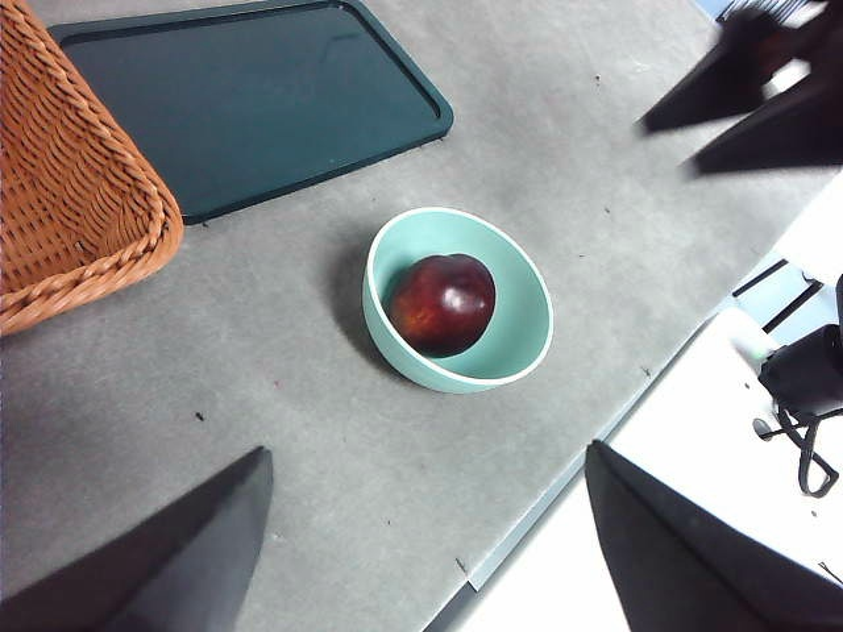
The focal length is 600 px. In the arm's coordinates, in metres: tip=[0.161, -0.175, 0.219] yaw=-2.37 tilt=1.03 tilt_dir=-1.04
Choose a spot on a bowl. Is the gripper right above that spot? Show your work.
Bowl: pixel (523, 296)
Spot straight below the gripper: (275, 622)
Gap right in the image ≈ 0.124 m
Gap up in the image ≈ 0.189 m
Image right, in the arm's axes = (cos(yaw), sin(yaw)) = (cos(-2.37), sin(-2.37)) = (-0.717, -0.697)
Image up, in the arm's axes = (-sin(yaw), cos(yaw)) = (0.697, -0.717)
Move = gap right × image right + gap up × image up = 0.124 × (-0.717, -0.697) + 0.189 × (0.697, -0.717) = (0.043, -0.222) m
Goal = tip + move = (0.161, -0.175) + (0.043, -0.222) = (0.204, -0.397) m
Distance to move = √(0.043² + (-0.222)²) = 0.226 m
Lined up (within 0.02 m)? 0.226 ≥ 0.02, so no
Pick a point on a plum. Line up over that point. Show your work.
Plum: pixel (443, 302)
Spot straight below the gripper: (275, 622)
Gap right in the image ≈ 0.062 m
Gap up in the image ≈ 0.160 m
Image right, in the arm's axes = (cos(yaw), sin(yaw)) = (cos(-2.37), sin(-2.37)) = (-0.717, -0.697)
Image up, in the arm's axes = (-sin(yaw), cos(yaw)) = (0.697, -0.717)
Move = gap right × image right + gap up × image up = 0.062 × (-0.717, -0.697) + 0.160 × (0.697, -0.717) = (0.067, -0.158) m
Goal = tip + move = (0.161, -0.175) + (0.067, -0.158) = (0.228, -0.333) m
Distance to move = √(0.067² + (-0.158)²) = 0.172 m
Lined up before the move (within 0.02 m)? 0.172 ≥ 0.02, so no
